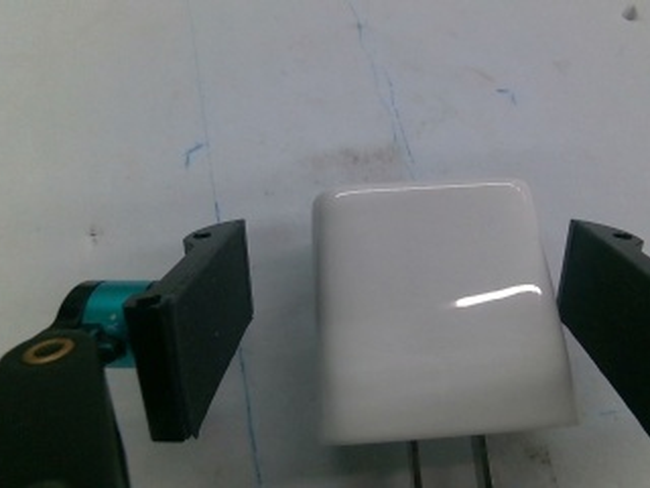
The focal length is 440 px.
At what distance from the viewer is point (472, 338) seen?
0.080 m

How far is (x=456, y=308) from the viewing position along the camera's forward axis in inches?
3.22

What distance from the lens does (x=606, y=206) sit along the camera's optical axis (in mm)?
113

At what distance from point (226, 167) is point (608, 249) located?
95mm

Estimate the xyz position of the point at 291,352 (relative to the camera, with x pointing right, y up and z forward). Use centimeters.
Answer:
(-0.8, -2.6, 10.5)

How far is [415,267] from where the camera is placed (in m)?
0.085

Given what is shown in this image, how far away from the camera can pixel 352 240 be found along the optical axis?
88mm

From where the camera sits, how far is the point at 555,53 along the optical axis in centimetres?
13.3

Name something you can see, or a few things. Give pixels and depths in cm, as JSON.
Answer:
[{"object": "white charger", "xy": [439, 314], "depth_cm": 8.1}]

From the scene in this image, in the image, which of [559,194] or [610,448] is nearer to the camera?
[610,448]

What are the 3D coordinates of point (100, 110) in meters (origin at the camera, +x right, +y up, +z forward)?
(-0.065, 0.039, 0.135)

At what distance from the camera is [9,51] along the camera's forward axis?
0.146m

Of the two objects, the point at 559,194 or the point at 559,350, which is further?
the point at 559,194

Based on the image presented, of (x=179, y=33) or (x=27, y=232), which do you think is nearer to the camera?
(x=27, y=232)

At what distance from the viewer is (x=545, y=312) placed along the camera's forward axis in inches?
3.12

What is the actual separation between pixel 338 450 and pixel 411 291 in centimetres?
4.0

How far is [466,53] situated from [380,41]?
2.7 cm
